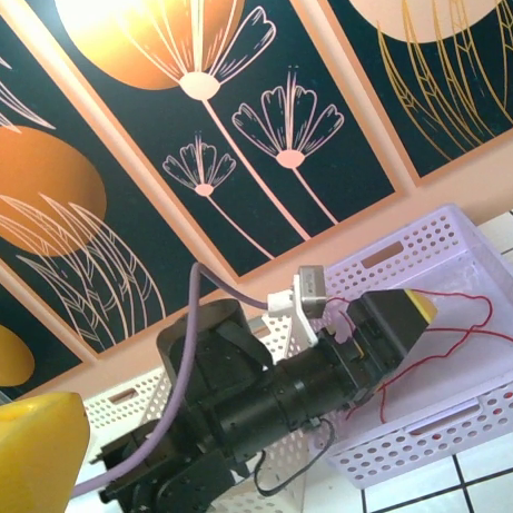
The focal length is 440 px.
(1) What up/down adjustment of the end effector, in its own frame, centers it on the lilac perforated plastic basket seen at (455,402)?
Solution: Down 21.4 cm.
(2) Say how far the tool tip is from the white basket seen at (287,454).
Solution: 42.9 cm.
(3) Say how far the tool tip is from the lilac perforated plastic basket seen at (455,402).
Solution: 33.2 cm.
